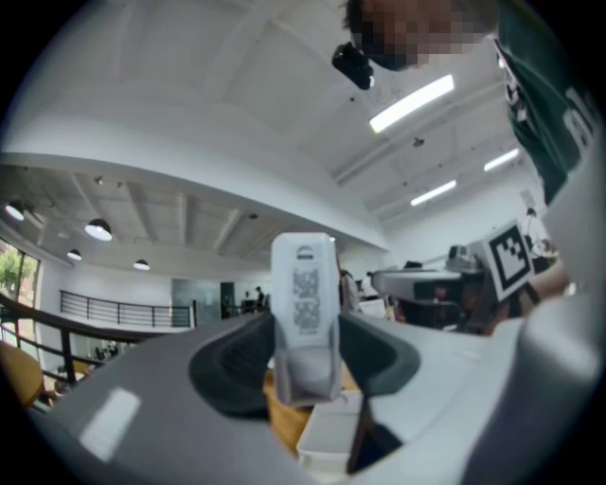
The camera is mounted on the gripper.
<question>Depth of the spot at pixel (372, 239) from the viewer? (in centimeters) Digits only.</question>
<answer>337.5</answer>
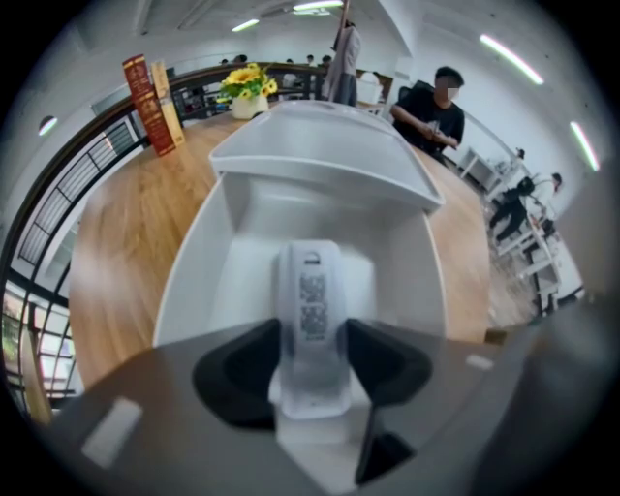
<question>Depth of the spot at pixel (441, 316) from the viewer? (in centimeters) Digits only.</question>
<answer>6.9</answer>
